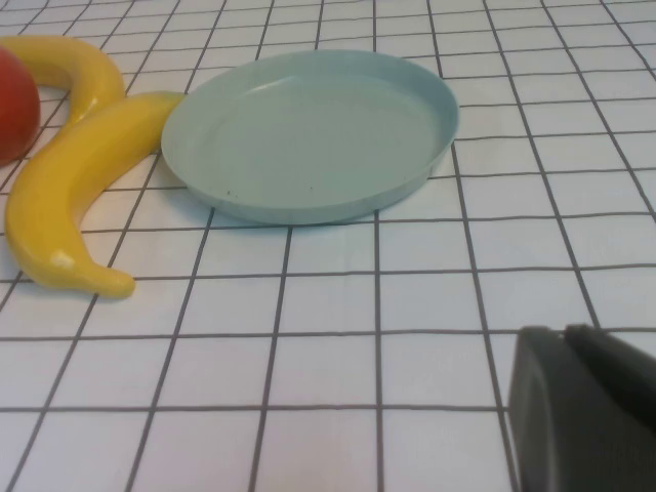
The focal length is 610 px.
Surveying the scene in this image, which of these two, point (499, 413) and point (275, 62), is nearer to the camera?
point (499, 413)

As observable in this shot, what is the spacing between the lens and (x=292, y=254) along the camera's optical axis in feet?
1.08

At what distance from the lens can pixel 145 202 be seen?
1.222 feet

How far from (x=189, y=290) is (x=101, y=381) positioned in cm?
6.2

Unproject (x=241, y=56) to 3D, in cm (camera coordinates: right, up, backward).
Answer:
(-6.5, 16.2, -51.3)

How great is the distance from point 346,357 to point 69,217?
0.541 feet

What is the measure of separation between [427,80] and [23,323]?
0.29 m

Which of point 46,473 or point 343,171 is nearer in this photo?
point 46,473

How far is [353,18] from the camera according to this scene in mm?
551

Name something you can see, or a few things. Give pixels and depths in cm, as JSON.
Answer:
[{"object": "mint plate", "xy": [308, 133], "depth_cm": 41.0}]

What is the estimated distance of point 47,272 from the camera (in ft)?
1.00

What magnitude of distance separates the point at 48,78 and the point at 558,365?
0.48 metres

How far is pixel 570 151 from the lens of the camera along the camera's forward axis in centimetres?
38.1

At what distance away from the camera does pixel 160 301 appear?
0.31 metres

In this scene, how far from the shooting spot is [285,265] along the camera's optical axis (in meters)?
0.32

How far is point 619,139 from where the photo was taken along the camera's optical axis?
0.39 metres

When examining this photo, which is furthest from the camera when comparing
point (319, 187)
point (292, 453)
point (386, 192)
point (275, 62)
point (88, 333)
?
point (275, 62)

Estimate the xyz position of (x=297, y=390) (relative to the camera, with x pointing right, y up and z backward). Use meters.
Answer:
(-0.009, -0.059, -0.267)
